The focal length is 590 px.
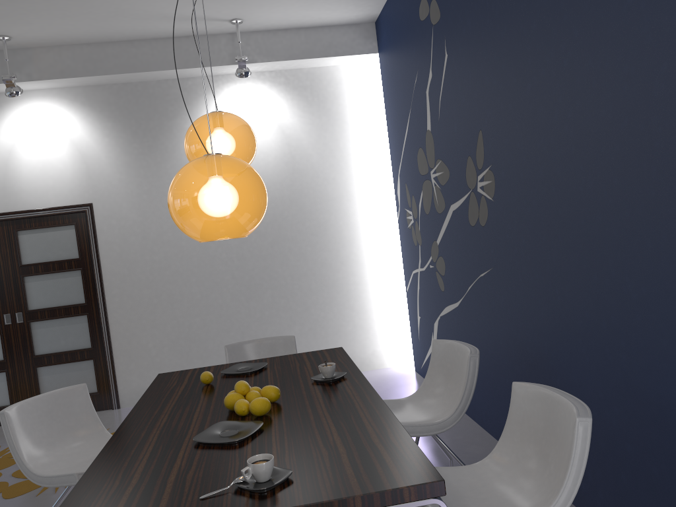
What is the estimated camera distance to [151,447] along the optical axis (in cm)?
221

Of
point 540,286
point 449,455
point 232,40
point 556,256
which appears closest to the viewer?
point 556,256

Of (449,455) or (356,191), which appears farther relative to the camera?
(356,191)

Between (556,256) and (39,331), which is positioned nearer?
(556,256)

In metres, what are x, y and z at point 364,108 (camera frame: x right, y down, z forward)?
(0.27, -1.51, 6.10)

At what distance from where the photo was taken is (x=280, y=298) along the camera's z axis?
6031 mm

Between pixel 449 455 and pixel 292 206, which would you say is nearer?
pixel 449 455

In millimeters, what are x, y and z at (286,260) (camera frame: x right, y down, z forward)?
(-534, 71, 6027)

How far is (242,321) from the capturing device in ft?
19.6

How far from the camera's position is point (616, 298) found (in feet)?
7.74

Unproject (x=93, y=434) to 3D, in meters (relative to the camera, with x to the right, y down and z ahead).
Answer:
(-1.39, 1.02, 3.32)

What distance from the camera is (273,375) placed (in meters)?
3.11

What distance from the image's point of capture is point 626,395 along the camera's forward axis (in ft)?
7.81

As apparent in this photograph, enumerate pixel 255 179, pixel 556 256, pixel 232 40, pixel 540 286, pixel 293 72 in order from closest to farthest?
1. pixel 255 179
2. pixel 556 256
3. pixel 540 286
4. pixel 232 40
5. pixel 293 72

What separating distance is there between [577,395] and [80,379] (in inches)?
190

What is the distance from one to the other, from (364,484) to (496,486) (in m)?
0.82

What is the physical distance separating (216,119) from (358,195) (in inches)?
134

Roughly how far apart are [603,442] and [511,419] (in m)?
0.53

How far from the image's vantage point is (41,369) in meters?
5.77

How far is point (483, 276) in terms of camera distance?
3.76m

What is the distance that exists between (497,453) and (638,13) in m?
1.74

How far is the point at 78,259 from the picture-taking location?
5.77 metres

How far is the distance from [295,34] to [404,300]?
9.52 ft
